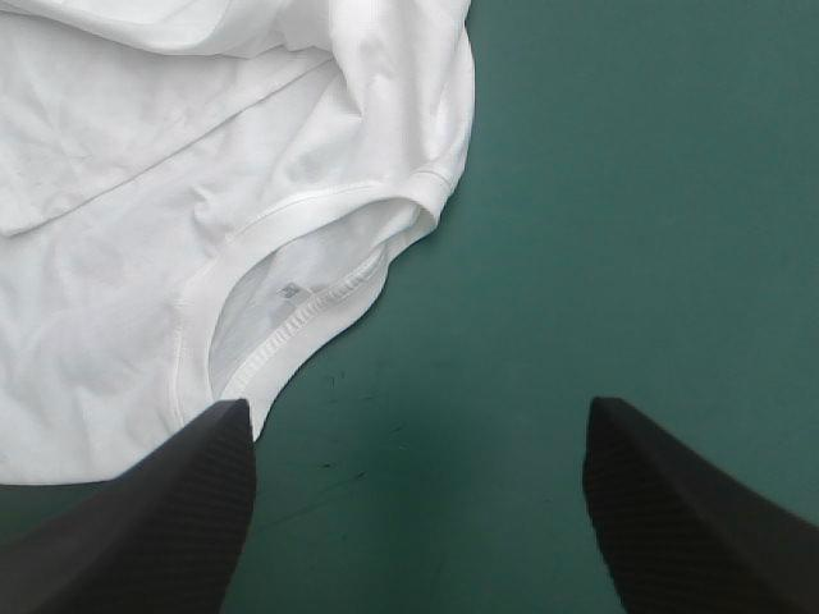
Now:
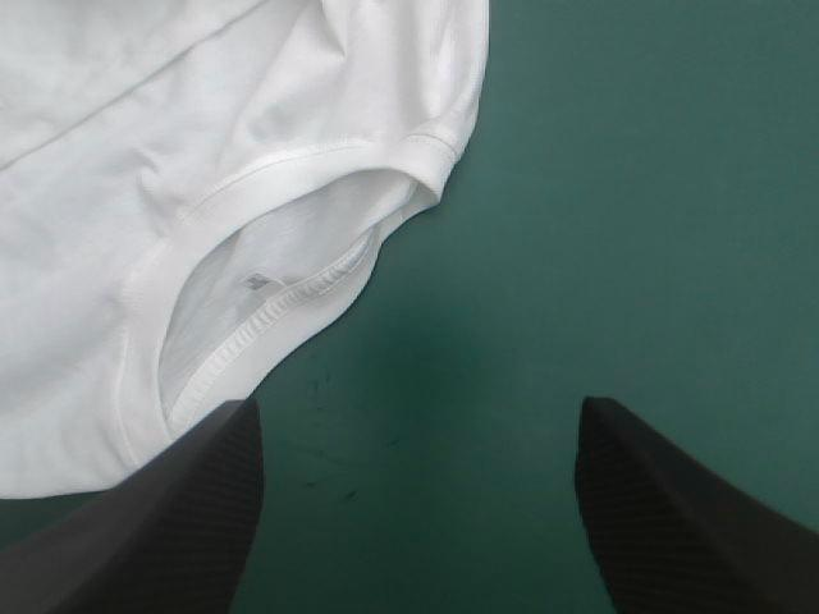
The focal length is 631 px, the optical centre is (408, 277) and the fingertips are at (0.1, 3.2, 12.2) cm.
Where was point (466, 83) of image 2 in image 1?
[457, 136]
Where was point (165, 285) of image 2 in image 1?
[213, 296]
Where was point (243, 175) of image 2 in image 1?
[279, 208]
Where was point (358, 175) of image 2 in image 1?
[372, 205]
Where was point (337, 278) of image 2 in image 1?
[356, 284]
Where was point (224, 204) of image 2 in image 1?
[263, 230]
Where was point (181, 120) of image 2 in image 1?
[229, 167]
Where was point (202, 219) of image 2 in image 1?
[245, 242]
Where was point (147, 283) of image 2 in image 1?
[198, 294]
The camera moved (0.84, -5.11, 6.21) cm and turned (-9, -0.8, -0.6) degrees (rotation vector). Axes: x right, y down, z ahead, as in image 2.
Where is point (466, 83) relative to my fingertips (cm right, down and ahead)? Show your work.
Same point in image 1: (457, 136)
Lens distortion: small
Without the rotation = (457, 136) rotated by (9, 0.8, 0.6) degrees = (471, 28)
Disparity in y = 28 - 83 = -55 px
Pixels from centre = 28 - 277 = -249 px
Depth = (focal length × move down - pixels from centre × move ahead) / disparity = (631 × (-5.11) - (-249) × 6.21) / (-55) = (-3224.41 - (-1546.29)) / (-55) = -1678.12 / (-55) = 30.5 cm
Right of the camera = (x - centre x) × depth / focal length = (466 - 408) × 30.5 / 631 = 2.8 cm
Down from the camera = (y - centre y) × depth / focal length = (83 - 277) × 30.5 / 631 = -9.4 cm
From the fingertips = (right, down, depth) - fingertips = (2.8, -9.4, 30.5) - (0.1, 3.2, 12.2) = (2.7, -12.6, 18.3) cm
Would the fingertips close on that exact spot? no
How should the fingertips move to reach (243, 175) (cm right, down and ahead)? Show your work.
Same point in image 1: (279, 208)
Lens distortion: small
Without the rotation = (279, 208) rotated by (9, 0.8, 0.6) degrees = (286, 104)
Disparity in y = 104 - 175 = -71 px
Pixels from centre = 104 - 277 = -173 px
Depth = (focal length × move down - pixels from centre × move ahead) / disparity = (631 × (-5.11) - (-173) × 6.21) / (-71) = (-3224.41 - (-1074.33)) / (-71) = -2150.08 / (-71) = 30.3 cm
Right of the camera = (x - centre x) × depth / focal length = (243 - 408) × 30.3 / 631 = -7.9 cm
Down from the camera = (y - centre y) × depth / focal length = (175 - 277) × 30.3 / 631 = -4.9 cm
From the fingertips = (right, down, depth) - fingertips = (-7.9, -4.9, 30.3) - (0.1, 3.2, 12.2) = (-8.0, -8.1, 18.1) cm
Would the fingertips close on that exact spot? no
